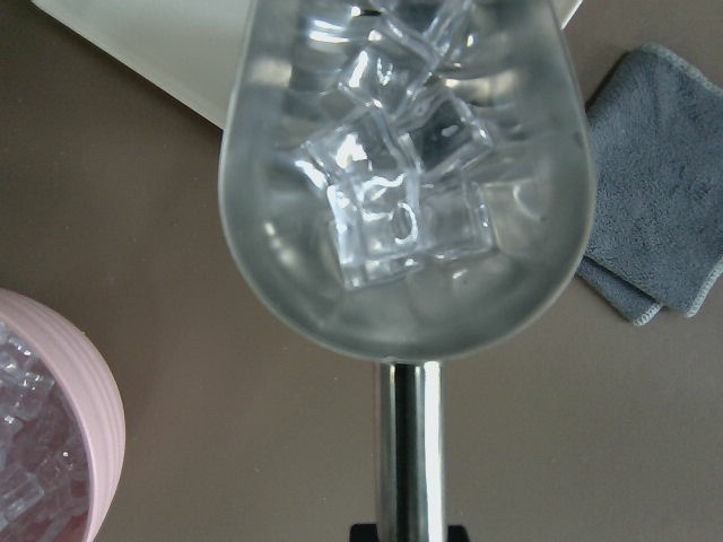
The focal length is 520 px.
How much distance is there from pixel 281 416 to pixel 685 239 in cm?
27.5

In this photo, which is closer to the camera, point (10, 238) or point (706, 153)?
point (706, 153)

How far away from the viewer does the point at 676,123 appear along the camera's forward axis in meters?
0.307

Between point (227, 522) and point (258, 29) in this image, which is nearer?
point (258, 29)

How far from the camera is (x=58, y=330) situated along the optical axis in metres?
0.279

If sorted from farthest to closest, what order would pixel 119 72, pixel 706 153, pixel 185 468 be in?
pixel 185 468 > pixel 119 72 > pixel 706 153

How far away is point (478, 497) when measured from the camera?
1.139 feet

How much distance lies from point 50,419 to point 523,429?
30.2 centimetres

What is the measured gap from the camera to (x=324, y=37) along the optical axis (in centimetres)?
17.3

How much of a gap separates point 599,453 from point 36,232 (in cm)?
39.8

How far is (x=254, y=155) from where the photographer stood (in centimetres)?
16.6

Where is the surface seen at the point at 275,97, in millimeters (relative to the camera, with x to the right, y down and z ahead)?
(-29, -56, 170)

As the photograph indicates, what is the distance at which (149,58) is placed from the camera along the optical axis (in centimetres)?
32.7

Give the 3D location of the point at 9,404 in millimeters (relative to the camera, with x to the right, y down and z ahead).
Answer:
(-218, 84, 321)

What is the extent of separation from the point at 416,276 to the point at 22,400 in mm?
290

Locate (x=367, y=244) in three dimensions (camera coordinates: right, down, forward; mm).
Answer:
(1, -8, 160)

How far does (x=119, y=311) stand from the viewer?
13.75 inches

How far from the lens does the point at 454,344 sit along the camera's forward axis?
6.37 inches

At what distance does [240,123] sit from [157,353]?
0.231m

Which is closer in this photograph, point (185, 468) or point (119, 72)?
point (119, 72)

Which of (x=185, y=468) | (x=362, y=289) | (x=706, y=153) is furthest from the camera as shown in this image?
(x=185, y=468)

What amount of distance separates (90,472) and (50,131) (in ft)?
0.714

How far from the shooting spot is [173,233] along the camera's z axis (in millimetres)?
341
